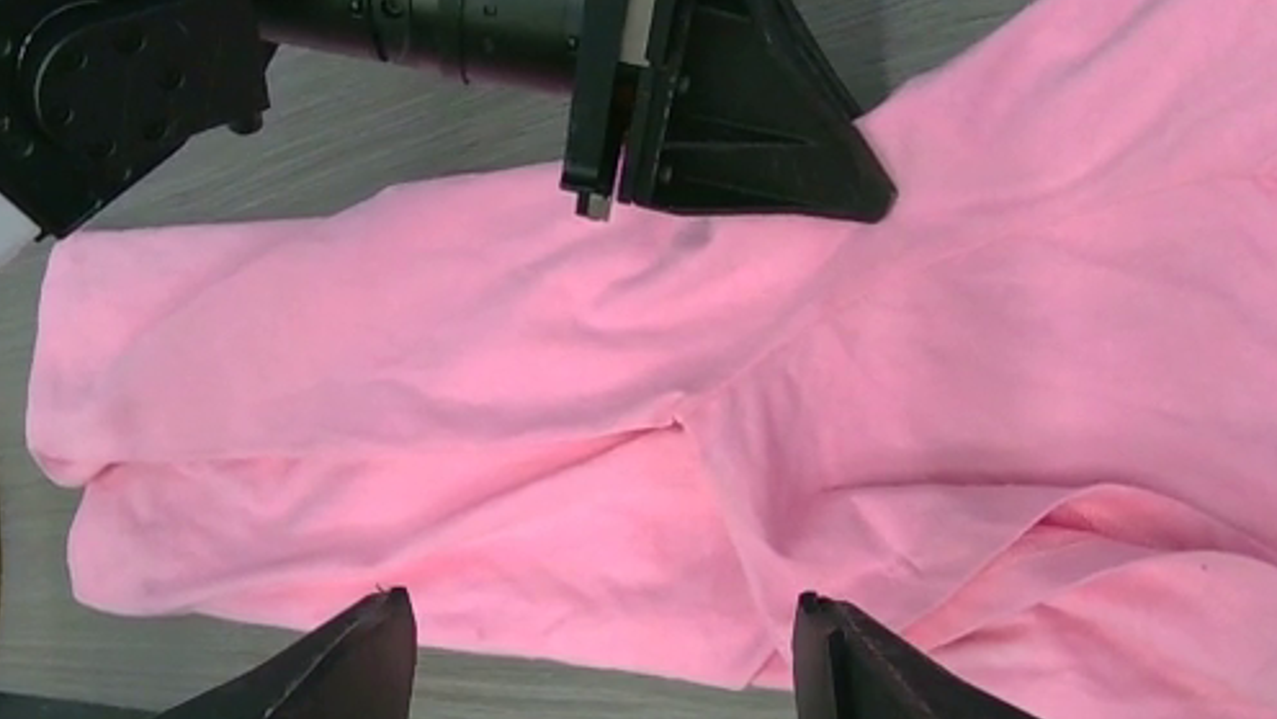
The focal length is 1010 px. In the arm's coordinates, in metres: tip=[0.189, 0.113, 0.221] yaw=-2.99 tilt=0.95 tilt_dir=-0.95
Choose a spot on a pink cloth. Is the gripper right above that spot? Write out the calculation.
Pink cloth: at (1077, 421)
Where the gripper would land: (941, 529)
Error right in the picture ≈ 0.035 m
Error up in the picture ≈ 0.033 m
Picture right, in the arm's axes = (cos(yaw), sin(yaw)) = (cos(-2.99), sin(-2.99)) = (-0.989, -0.151)
Picture up, in the arm's axes = (-sin(yaw), cos(yaw)) = (0.151, -0.989)
Move = error right × picture right + error up × picture up = 0.035 × (-0.989, -0.151) + 0.033 × (0.151, -0.989) = (-0.030, -0.038) m
New position = tip + move = (0.189, 0.113) + (-0.030, -0.038) = (0.159, 0.075) m
Distance to move = √((-0.030)² + (-0.038)²) = 0.048 m
Lined up (within 0.02 m)? 0.048 ≥ 0.02, so no
